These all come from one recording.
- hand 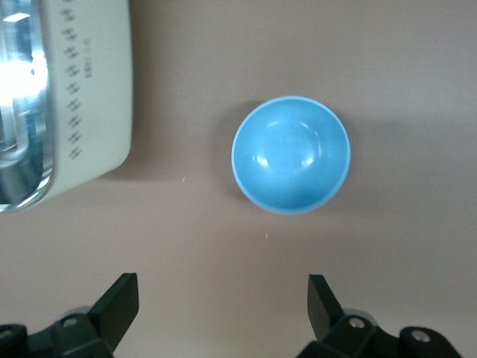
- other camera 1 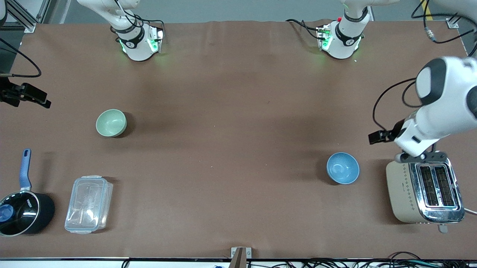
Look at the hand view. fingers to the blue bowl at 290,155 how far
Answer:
about 24 cm
